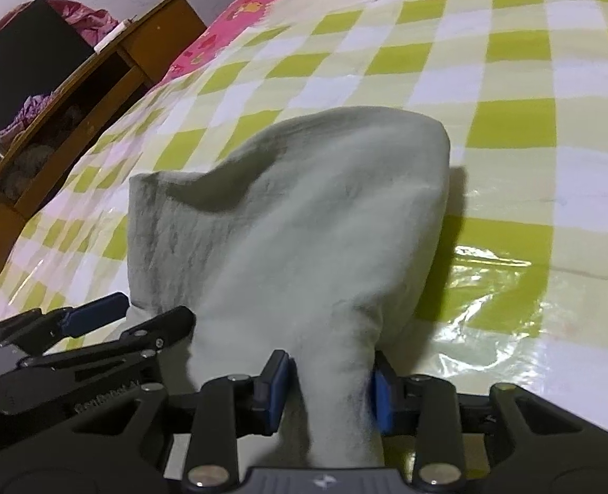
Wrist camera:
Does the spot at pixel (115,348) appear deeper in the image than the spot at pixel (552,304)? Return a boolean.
True
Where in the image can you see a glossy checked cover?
(593,177)
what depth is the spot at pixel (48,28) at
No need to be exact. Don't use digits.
One hundred seventeen centimetres.
